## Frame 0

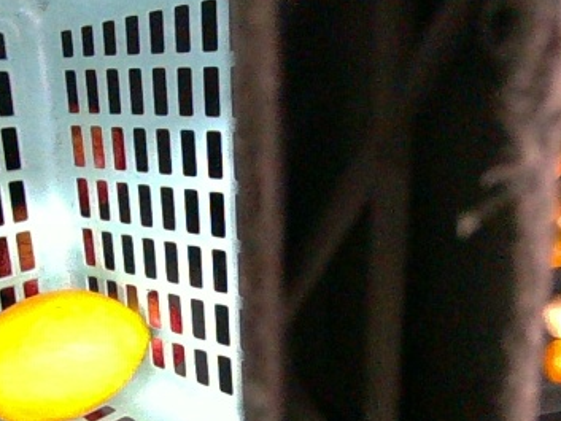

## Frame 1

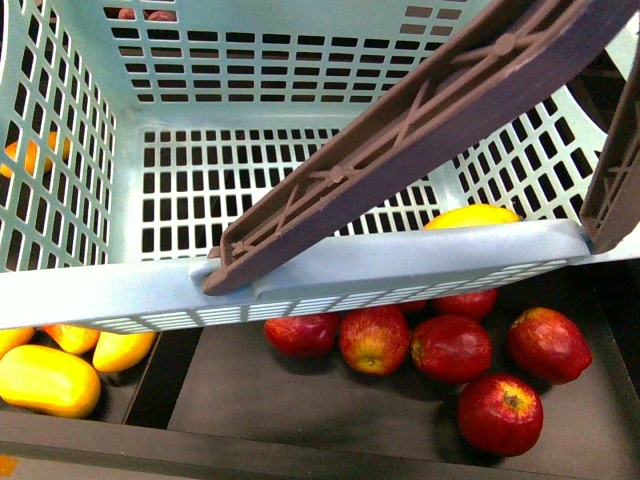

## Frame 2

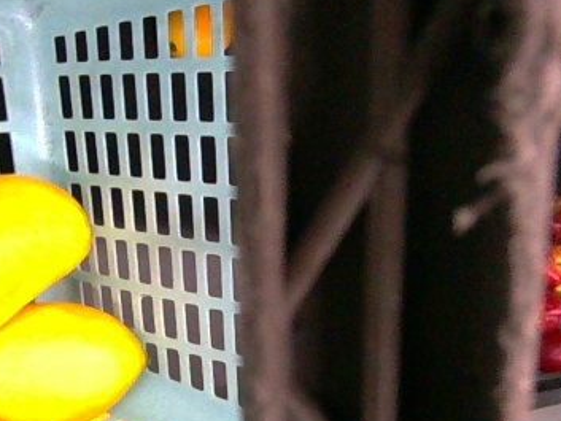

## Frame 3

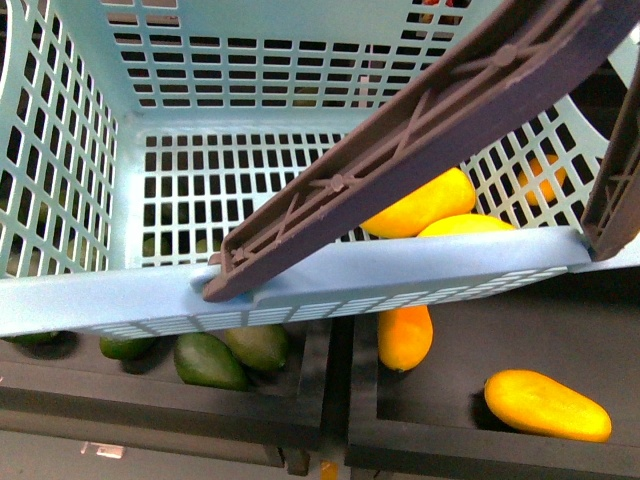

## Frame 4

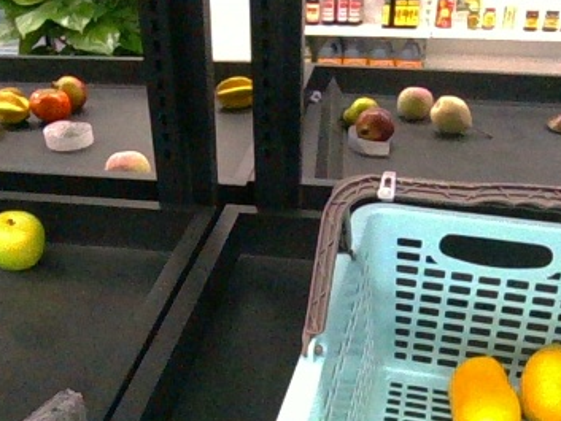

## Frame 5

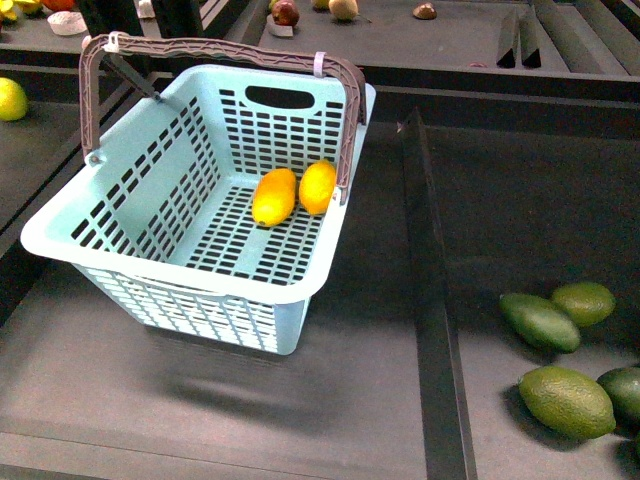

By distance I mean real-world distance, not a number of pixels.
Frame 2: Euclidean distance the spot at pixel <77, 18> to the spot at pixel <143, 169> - 77mm
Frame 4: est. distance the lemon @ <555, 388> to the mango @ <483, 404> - 73mm
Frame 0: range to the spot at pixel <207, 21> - 262mm
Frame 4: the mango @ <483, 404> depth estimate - 578mm
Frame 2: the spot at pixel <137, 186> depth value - 299mm
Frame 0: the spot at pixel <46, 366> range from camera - 289mm
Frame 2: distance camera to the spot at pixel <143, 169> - 295mm
